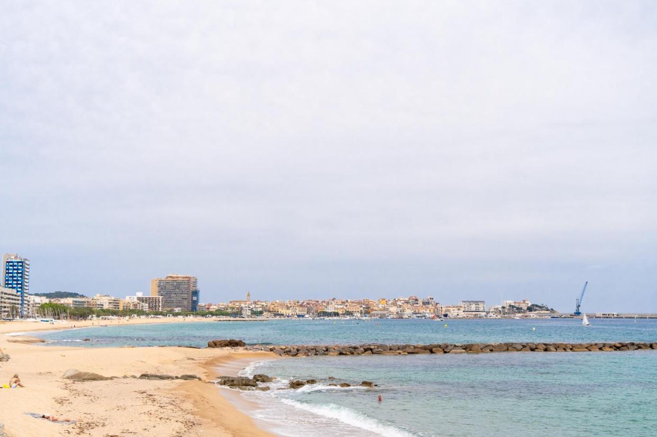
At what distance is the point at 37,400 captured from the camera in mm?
18054

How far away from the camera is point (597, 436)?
61.9 ft

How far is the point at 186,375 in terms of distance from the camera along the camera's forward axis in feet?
102

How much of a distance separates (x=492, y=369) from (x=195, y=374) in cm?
2192

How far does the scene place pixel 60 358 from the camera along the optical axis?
37460 mm

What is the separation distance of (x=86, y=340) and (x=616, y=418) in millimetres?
73632

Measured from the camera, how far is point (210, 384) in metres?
29.7

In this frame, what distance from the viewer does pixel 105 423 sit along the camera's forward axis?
15777 mm

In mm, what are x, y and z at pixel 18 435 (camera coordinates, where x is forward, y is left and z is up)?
(12269, 7148, -5005)

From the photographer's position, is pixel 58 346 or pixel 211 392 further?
pixel 58 346

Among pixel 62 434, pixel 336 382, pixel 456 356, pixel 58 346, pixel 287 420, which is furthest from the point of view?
pixel 58 346

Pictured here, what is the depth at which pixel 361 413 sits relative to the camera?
21943 millimetres

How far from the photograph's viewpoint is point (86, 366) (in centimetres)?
3329

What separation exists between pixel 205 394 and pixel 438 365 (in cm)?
2457

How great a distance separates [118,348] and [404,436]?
3904 centimetres

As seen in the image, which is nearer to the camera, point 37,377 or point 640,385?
point 37,377

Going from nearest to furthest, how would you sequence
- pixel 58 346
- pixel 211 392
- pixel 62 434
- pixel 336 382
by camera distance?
1. pixel 62 434
2. pixel 211 392
3. pixel 336 382
4. pixel 58 346

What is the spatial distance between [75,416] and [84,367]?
1835 cm

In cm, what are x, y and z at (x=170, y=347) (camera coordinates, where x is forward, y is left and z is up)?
(5459, 1620, -1325)

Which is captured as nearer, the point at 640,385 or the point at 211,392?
the point at 211,392

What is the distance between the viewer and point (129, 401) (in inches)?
794

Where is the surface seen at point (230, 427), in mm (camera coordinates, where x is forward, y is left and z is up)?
(17808, 3285, -7008)

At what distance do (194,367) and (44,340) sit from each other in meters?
45.8
